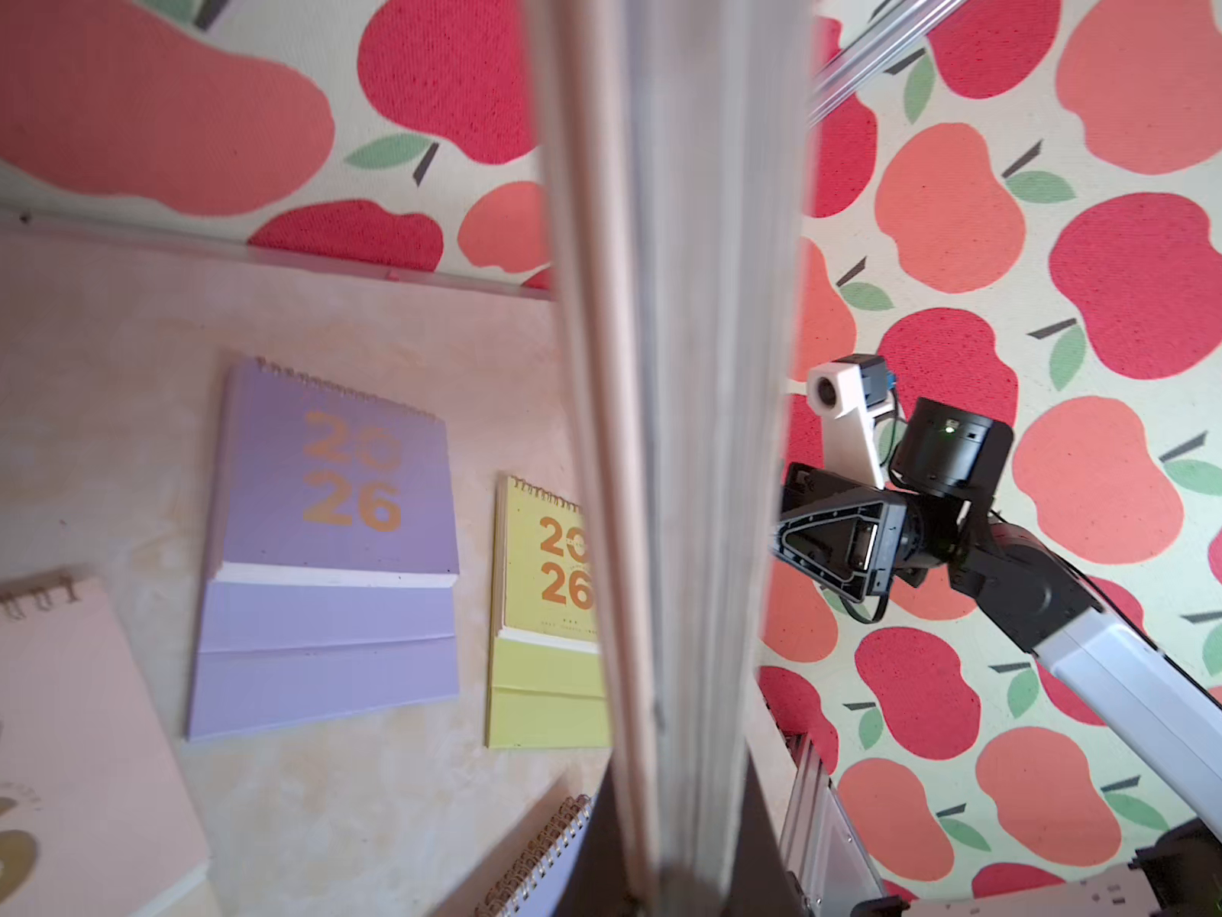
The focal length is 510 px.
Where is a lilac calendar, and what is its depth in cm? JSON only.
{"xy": [331, 533], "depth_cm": 34.0}
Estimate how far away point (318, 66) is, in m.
0.331
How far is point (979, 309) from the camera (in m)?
0.612
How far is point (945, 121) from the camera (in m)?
0.600
